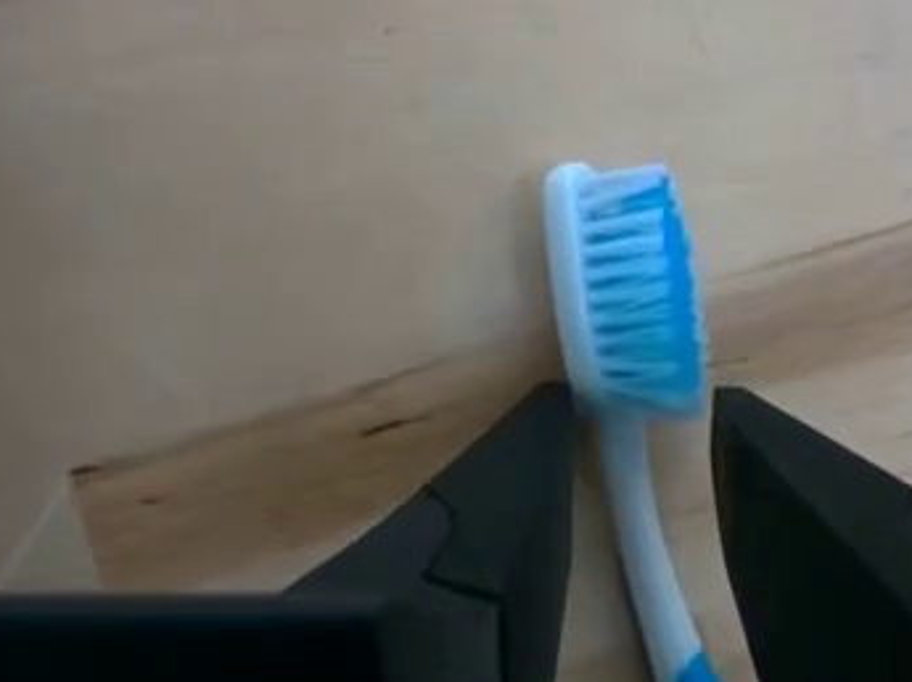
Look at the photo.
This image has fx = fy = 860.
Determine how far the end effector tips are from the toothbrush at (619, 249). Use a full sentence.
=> The toothbrush at (619, 249) lies roughly 2.3 cm from the fingertips.
